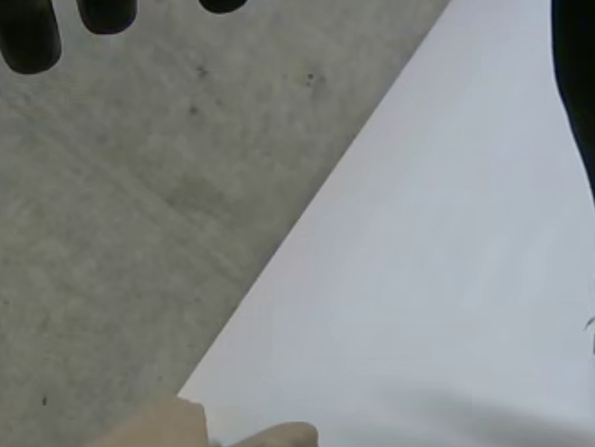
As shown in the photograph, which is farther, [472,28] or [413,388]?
[472,28]

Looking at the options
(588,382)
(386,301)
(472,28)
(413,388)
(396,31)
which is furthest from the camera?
(396,31)

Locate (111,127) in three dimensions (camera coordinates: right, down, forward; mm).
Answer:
(-177, -91, 670)

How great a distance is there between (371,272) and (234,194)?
0.254 m

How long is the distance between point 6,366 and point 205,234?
22.4 cm

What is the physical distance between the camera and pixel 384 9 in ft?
2.627

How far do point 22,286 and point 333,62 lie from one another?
0.393m

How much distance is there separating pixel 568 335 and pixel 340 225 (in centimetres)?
32.3

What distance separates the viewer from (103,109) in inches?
26.30

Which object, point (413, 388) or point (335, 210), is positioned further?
point (335, 210)

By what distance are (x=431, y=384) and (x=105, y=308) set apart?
0.390m

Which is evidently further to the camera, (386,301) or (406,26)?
(406,26)

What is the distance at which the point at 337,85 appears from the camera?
77.1 centimetres

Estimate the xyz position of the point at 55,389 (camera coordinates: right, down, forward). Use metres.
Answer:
(-0.224, 0.153, 0.630)

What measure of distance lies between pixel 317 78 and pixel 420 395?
47.3cm

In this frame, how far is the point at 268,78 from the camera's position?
739 mm

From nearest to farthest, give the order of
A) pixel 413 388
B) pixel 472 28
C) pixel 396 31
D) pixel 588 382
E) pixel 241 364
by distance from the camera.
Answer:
pixel 588 382
pixel 413 388
pixel 241 364
pixel 472 28
pixel 396 31

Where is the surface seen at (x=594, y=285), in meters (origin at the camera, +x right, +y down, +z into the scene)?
(0.126, 0.027, 0.312)

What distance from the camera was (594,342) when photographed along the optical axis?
0.922ft

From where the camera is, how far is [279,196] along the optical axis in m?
0.735

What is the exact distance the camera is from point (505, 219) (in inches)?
15.85

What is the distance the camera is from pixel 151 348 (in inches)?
26.35

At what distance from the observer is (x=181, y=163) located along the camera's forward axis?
696 millimetres
